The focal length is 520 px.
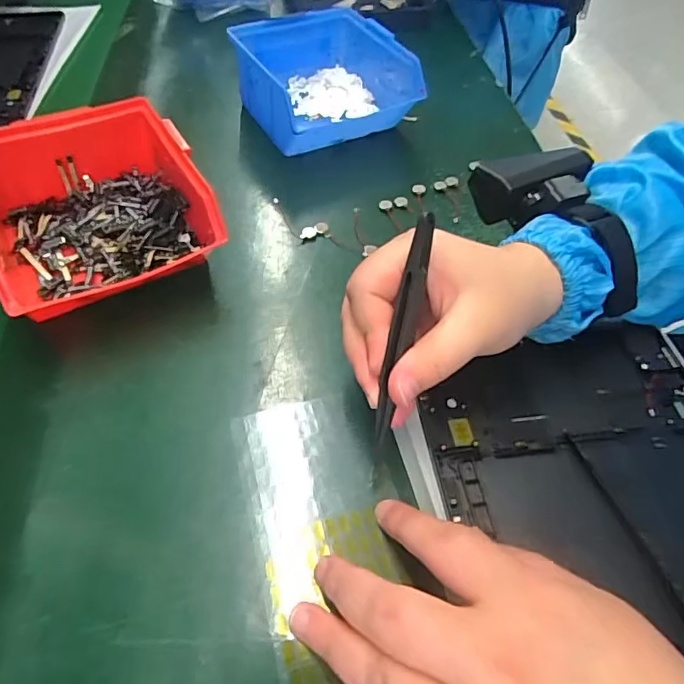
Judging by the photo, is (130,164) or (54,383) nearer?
(54,383)

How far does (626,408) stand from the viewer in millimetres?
290

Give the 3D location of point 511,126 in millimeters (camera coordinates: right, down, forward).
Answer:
(149, -193, 447)

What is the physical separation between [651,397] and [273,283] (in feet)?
0.745

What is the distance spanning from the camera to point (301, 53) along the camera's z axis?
449mm

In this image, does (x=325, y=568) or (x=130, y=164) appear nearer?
(x=325, y=568)

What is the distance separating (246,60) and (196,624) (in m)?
0.383

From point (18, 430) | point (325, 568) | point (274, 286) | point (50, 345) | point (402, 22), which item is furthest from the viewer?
point (402, 22)

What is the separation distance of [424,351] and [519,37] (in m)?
0.721

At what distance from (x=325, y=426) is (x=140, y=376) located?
107 mm

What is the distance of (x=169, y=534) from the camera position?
0.803 feet

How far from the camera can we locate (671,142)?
0.304 meters

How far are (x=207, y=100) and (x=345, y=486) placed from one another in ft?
1.323

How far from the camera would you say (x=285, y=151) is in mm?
412

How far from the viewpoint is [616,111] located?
197.5cm

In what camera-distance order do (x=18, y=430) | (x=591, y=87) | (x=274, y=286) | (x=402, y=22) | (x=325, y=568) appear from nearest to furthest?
(x=325, y=568) < (x=18, y=430) < (x=274, y=286) < (x=402, y=22) < (x=591, y=87)

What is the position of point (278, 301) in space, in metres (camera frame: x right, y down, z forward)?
(-0.040, -0.028, 0.326)

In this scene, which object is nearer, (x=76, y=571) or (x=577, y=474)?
(x=76, y=571)

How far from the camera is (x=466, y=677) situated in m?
0.182

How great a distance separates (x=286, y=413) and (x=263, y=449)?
0.073 ft

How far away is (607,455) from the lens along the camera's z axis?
0.902 feet

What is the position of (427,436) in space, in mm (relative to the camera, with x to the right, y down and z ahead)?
(43, 46, 275)

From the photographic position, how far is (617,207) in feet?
0.947
